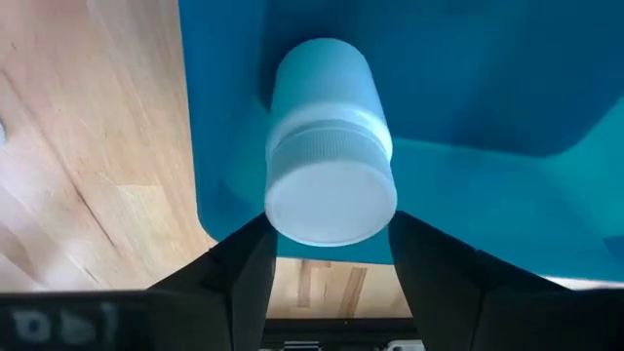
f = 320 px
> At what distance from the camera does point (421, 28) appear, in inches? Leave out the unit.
4.9
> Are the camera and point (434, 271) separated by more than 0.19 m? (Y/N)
N
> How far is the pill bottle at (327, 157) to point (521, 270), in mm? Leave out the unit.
48
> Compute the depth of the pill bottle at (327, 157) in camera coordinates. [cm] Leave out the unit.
7.9
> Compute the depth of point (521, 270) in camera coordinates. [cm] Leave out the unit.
6.5
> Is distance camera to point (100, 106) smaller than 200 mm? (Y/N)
Y
